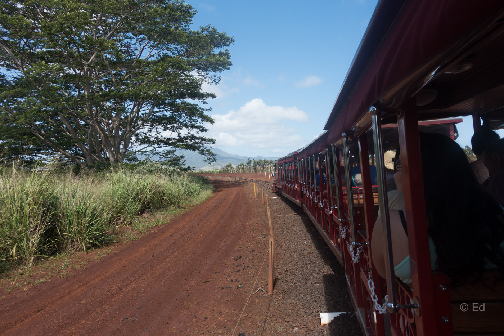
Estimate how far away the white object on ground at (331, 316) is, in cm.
365.8
